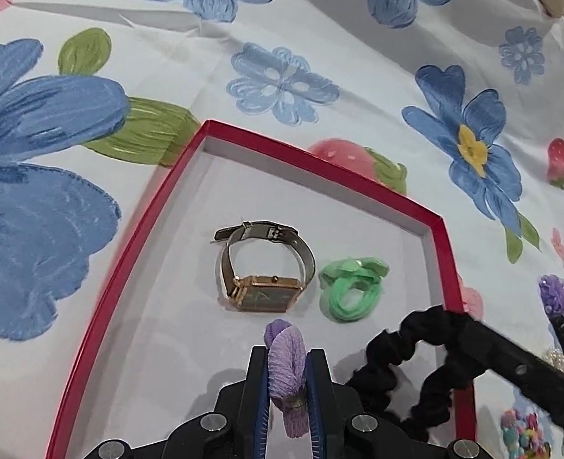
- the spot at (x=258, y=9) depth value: 31.8 centimetres
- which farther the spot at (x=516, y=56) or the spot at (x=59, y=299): The spot at (x=516, y=56)
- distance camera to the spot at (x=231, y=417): 7.8 centimetres
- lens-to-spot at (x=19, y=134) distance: 16.7 centimetres
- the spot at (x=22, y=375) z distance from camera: 10.6 centimetres
